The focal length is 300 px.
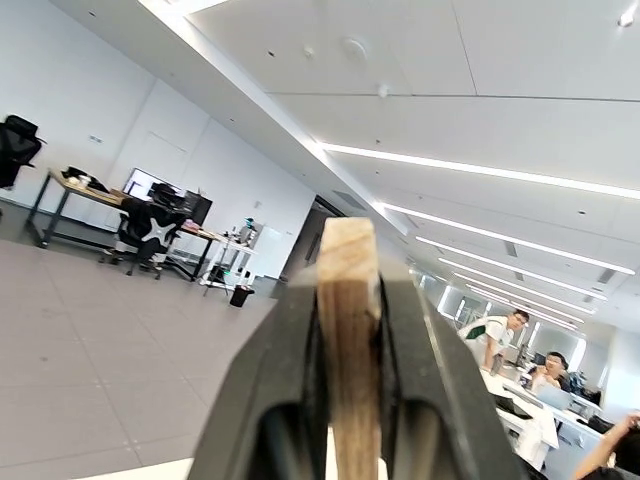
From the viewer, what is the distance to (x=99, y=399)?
1.45m

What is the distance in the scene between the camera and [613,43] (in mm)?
1417

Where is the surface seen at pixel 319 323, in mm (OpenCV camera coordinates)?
(-4, 15, 68)

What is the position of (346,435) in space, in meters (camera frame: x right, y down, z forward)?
(0.003, 0.049, 0.082)

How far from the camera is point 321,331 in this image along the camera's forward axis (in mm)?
68

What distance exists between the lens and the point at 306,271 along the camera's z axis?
79 mm

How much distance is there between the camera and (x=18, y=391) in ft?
4.21

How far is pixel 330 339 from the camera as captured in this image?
0.228 ft

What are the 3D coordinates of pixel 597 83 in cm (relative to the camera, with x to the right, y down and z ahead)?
(144.2, -95.3, 164.4)

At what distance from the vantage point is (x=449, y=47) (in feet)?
6.05

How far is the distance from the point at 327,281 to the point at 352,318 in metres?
0.01

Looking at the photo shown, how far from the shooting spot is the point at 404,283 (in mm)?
71

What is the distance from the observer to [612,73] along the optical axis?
155.5 cm

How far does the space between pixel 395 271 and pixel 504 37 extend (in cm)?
216.9
